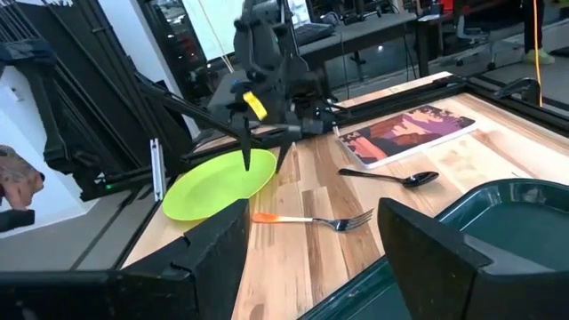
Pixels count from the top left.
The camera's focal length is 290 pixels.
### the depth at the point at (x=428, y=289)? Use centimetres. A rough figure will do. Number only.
8

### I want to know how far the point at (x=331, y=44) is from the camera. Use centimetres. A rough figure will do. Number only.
103

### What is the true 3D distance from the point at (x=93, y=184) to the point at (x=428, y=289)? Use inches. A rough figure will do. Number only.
36

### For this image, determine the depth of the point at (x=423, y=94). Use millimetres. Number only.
692

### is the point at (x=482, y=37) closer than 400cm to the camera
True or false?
True.

